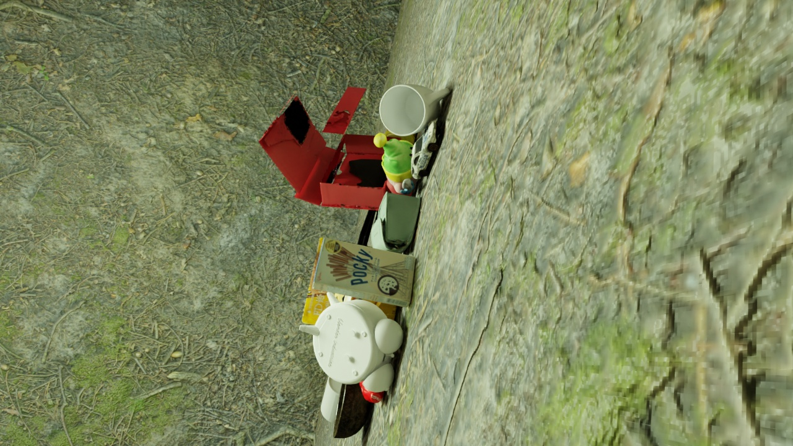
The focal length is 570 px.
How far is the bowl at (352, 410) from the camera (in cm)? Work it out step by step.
Edges: (357, 383), (346, 437)
Physical size ~ 10.3 cm
Apparent size = sqrt((357 - 346)**2 + (437 - 383)**2) = 55 px
Depth = focal length * physical size / apparent size = 570 * 10.3 / 55 = 106.7 cm
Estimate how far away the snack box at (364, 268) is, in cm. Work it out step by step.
Edges: (316, 262), (413, 282)
Physical size ~ 15.4 cm
Apparent size = sqrt((413 - 316)**2 + (282 - 262)**2) = 99 px
Depth = focal length * physical size / apparent size = 570 * 15.4 / 99 = 88.7 cm
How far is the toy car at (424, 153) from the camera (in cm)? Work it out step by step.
Edges: (437, 120), (412, 176)
Physical size ~ 10.0 cm
Apparent size = sqrt((437 - 412)**2 + (176 - 120)**2) = 61 px
Depth = focal length * physical size / apparent size = 570 * 10.0 / 61 = 93.4 cm
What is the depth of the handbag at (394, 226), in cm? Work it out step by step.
Edges: (401, 194), (388, 250)
Physical size ~ 10.2 cm
Apparent size = sqrt((401 - 388)**2 + (250 - 194)**2) = 57 px
Depth = focal length * physical size / apparent size = 570 * 10.2 / 57 = 102.0 cm
